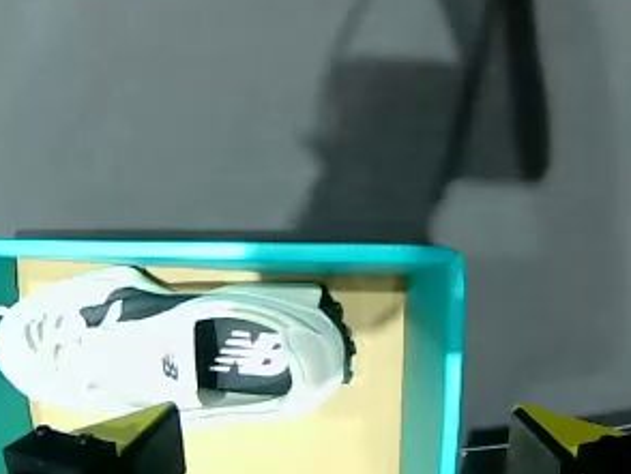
Input: Tell me the distance between the camera and point [507, 419].
Output: It's about 13.6 inches away.
Input: I'm trying to figure out if point [554, 76] or point [213, 357] is closer to the camera. Which?
Output: Point [213, 357], I think.
Input: If I drew a straight line from point [48, 61] to point [213, 357], how long would it be?
Output: 13.2 inches
Input: Estimate how far from the lens point [48, 61] is.
Output: Depth: 14.8 inches.
Input: what is distance of point [589, 331] to the camera
Output: About 13.7 inches from the camera.
Input: Give me the depth of point [475, 378].
Output: 13.8 inches.
Input: How far does point [559, 196] lie from the point of view of this shot?
Output: Roughly 13.8 inches from the viewpoint.
